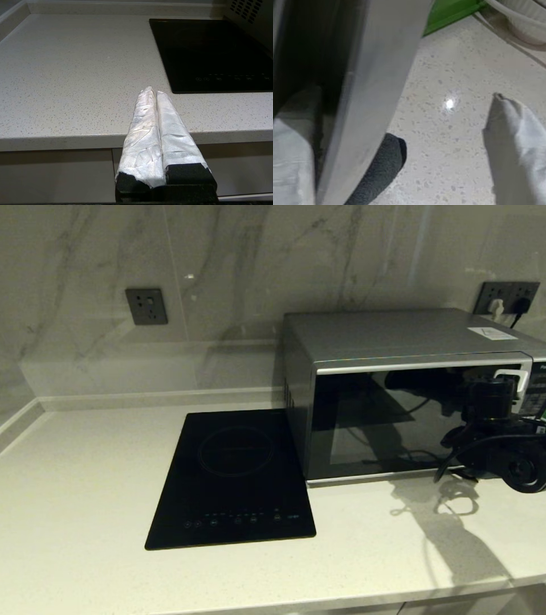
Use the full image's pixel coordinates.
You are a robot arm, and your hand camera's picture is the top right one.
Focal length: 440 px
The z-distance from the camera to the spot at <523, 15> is 476mm.
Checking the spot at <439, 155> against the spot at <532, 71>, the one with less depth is the spot at <439, 155>.
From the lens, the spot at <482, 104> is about 425mm away.
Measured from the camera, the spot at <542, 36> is 491mm away.
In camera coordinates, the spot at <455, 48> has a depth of 469mm.
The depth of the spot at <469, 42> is 485mm.
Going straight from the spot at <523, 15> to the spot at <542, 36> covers 35mm.
